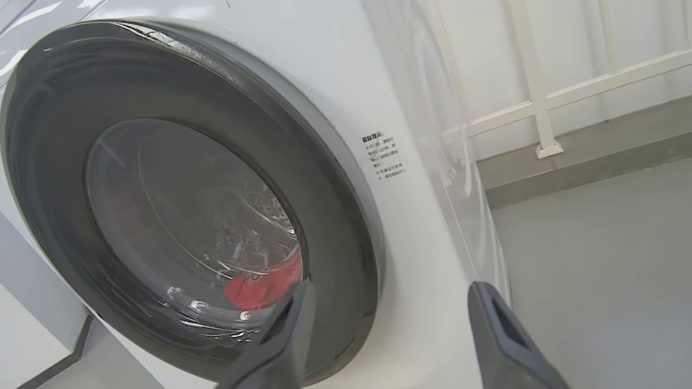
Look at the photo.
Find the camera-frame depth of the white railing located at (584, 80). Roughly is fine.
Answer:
Looks like 121 cm.
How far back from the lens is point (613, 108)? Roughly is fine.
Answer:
Point (613, 108) sits about 125 cm away.
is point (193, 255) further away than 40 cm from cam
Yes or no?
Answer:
yes
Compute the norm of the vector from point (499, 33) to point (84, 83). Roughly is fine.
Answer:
Straight line: 116 cm.
